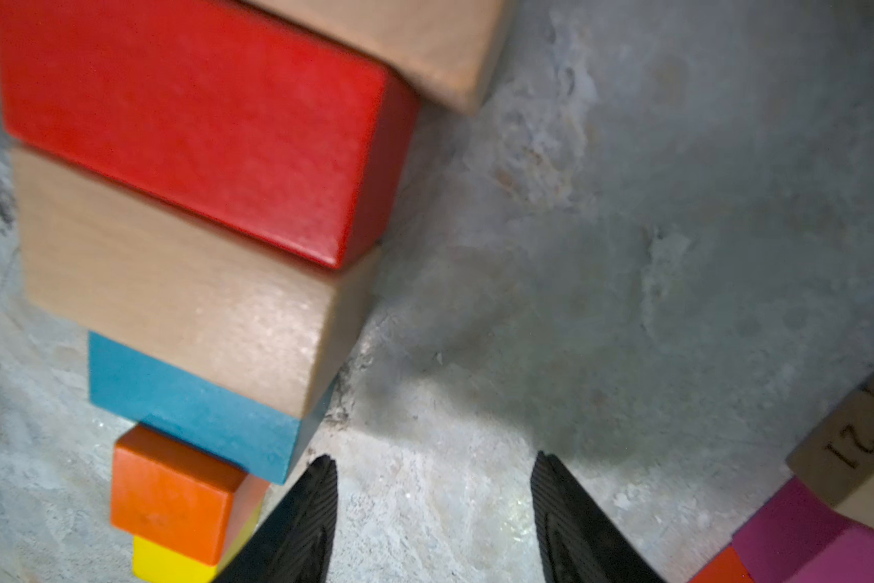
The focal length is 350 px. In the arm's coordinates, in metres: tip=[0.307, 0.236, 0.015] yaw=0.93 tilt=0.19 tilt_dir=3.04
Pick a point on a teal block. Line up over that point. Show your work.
Teal block: at (146, 390)
Where the gripper would land: (435, 465)
Offset right in the picture: about -0.062 m
Offset up in the picture: about 0.036 m
Picture right, in the arm's axes = (cos(yaw), sin(yaw)) = (cos(0.93), sin(0.93)) = (0.598, 0.802)
Picture up, in the arm's axes = (-sin(yaw), cos(yaw)) = (-0.802, 0.598)
Move = offset right * picture right + offset up * picture up = -0.062 * (0.598, 0.802) + 0.036 * (-0.802, 0.598) = (-0.066, -0.028) m
New position = tip + move = (0.307, 0.236) + (-0.066, -0.028) = (0.241, 0.208) m
Length of the move = sqrt((-0.066)^2 + (-0.028)^2) = 0.072 m
Lined up already (within 0.02 m)? 0.072 >= 0.02, so no
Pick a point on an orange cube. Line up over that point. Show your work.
Orange cube: at (184, 499)
Where the gripper would land: (435, 465)
Offset right in the picture: about -0.055 m
Offset up in the picture: about 0.012 m (measured parallel to the ground, though from here the point appears below the landing spot)
Picture right, in the arm's axes = (cos(yaw), sin(yaw)) = (cos(0.93), sin(0.93)) = (0.598, 0.802)
Picture up, in the arm's axes = (-sin(yaw), cos(yaw)) = (-0.802, 0.598)
Move = offset right * picture right + offset up * picture up = -0.055 * (0.598, 0.802) + 0.012 * (-0.802, 0.598) = (-0.043, -0.037) m
New position = tip + move = (0.307, 0.236) + (-0.043, -0.037) = (0.264, 0.199) m
Length of the move = sqrt((-0.043)^2 + (-0.037)^2) = 0.057 m
Lined up already (within 0.02 m)? 0.057 >= 0.02, so no
